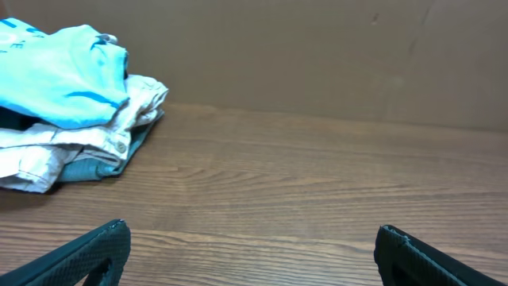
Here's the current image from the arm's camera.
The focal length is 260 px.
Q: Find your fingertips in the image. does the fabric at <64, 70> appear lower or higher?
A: higher
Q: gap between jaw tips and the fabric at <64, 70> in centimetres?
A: 35.6 cm
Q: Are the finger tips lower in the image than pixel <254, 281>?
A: no
